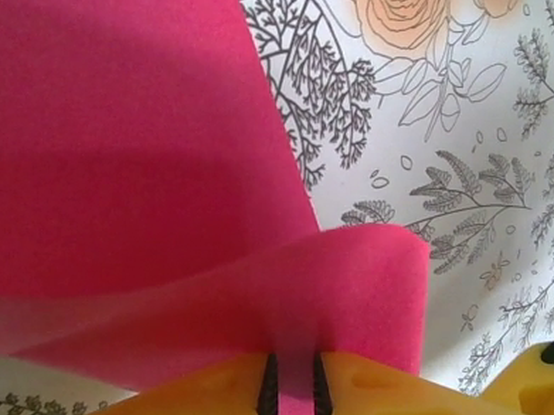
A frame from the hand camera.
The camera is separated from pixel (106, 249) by 81 millimeters.
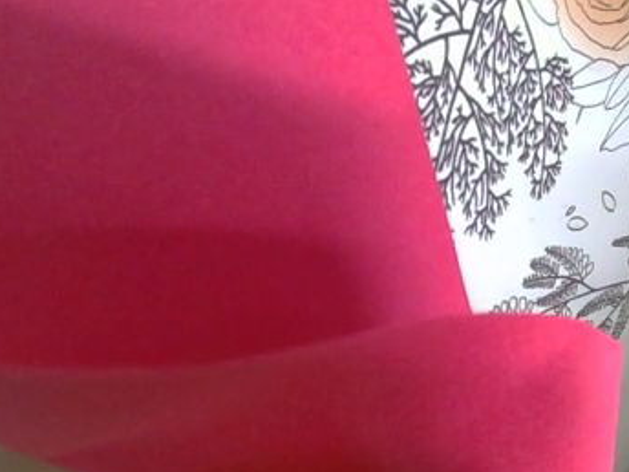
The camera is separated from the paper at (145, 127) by 73 millimeters.
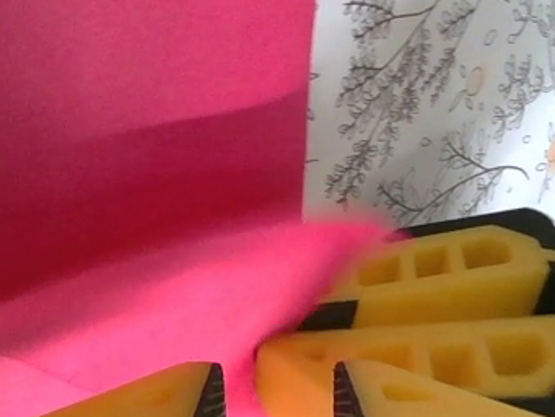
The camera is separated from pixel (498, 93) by 204 millimeters.
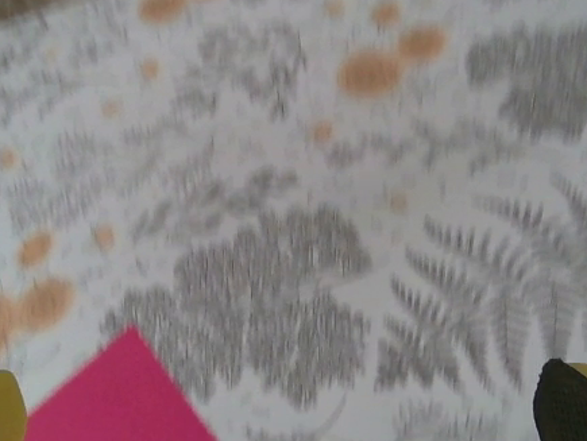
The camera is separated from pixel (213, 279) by 293 millimeters.
